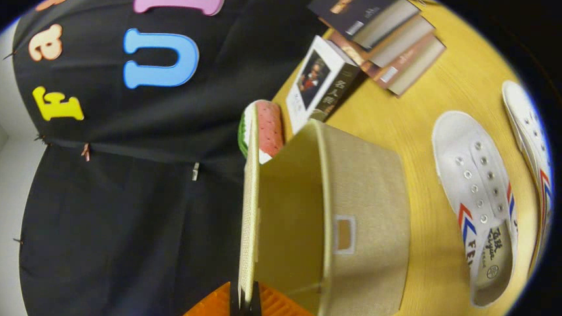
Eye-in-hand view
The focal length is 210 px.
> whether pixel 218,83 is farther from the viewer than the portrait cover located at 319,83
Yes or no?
Yes
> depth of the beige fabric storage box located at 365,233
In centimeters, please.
18.7 cm
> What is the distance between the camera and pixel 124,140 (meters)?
1.052 m
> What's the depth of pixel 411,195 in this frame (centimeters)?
26.4 cm
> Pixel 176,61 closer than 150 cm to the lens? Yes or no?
Yes
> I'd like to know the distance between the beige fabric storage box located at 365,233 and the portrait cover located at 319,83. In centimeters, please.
36.0 cm
